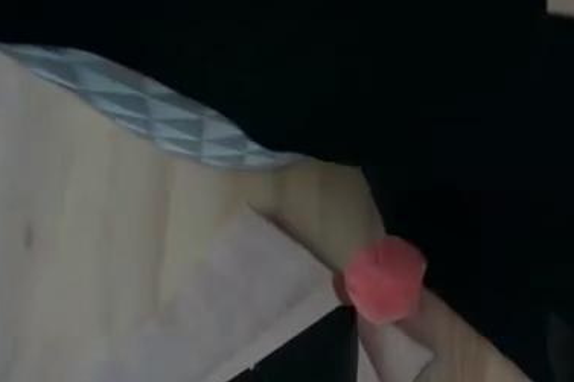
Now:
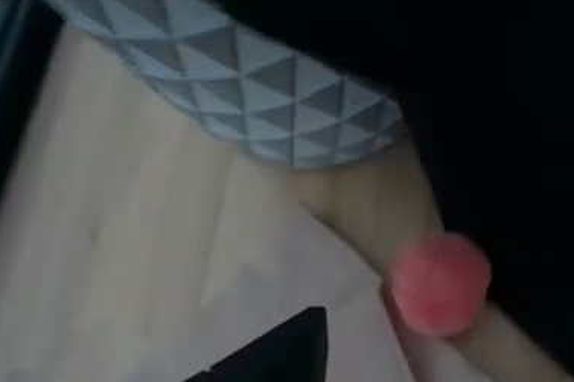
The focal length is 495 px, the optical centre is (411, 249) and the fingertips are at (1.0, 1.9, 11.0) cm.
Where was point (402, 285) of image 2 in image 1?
[354, 283]
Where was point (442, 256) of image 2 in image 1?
[388, 261]
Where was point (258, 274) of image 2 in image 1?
[214, 271]
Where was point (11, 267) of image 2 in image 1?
out of view
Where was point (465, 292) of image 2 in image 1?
[408, 288]
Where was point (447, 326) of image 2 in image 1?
[394, 315]
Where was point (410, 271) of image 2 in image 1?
[361, 273]
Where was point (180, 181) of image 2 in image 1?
[118, 181]
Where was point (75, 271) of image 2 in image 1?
[15, 272]
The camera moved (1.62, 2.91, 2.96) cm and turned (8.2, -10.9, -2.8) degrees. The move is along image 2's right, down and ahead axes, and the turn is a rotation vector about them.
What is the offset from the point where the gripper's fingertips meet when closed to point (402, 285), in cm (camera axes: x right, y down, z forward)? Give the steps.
Match in image 1: (354, 283)
Lens distortion: small
With the camera's turn undone = (354, 283) rotated by (-8.2, 10.9, 2.8) degrees = (445, 355)
Shift in y = 355 − 285 = 70 px
Pixels from centre = 355 − 249 = 106 px
Depth = (focal length × move down − pixels from centre × move ahead) / shift = (495 × 2.91 − 106 × 2.96) / 70 = (1440.45 − 313.76) / 70 = 1126.69 / 70 = 16.1 cm
Right of the camera = (x − centre x) × depth / focal length = (402 − 411) × 16.1 / 495 = -0.3 cm
Down from the camera = (y − centre y) × depth / focal length = (285 − 249) × 16.1 / 495 = 1.2 cm
From the fingertips = (right, down, depth) − fingertips = (-0.3, 1.2, 16.1) − (1.0, 1.9, 11.0) = (-1.3, -0.7, 5.1) cm
Between the fingers? no
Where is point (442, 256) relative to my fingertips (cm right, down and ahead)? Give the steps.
Match in image 1: (388, 261)
Lens distortion: small
With the camera's turn undone = (388, 261) rotated by (-8.2, 10.9, 2.8) degrees = (481, 334)
Shift in y = 334 − 256 = 78 px
Pixels from centre = 334 − 249 = 85 px
Depth = (focal length × move down − pixels from centre × move ahead) / shift = (495 × 2.91 − 85 × 2.96) / 78 = (1440.45 − 251.6) / 78 = 1188.85 / 78 = 15.2 cm
Right of the camera = (x − centre x) × depth / focal length = (442 − 411) × 15.2 / 495 = 1.0 cm
Down from the camera = (y − centre y) × depth / focal length = (256 − 249) × 15.2 / 495 = 0.2 cm
From the fingertips = (right, down, depth) − fingertips = (1.0, 0.2, 15.2) − (1.0, 1.9, 11.0) = (0.0, -1.7, 4.2) cm
Between the fingers? no
